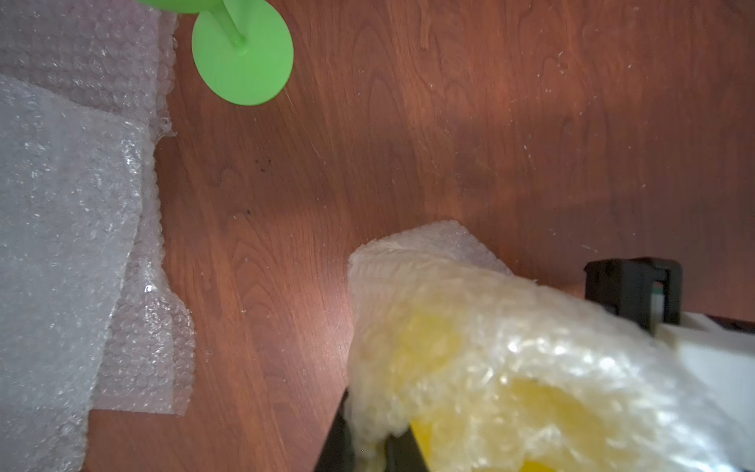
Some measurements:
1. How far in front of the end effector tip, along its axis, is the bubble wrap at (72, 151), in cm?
Approximately 13.5 centimeters.
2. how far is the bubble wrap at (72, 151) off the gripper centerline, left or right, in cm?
Left: 21.6 centimeters.
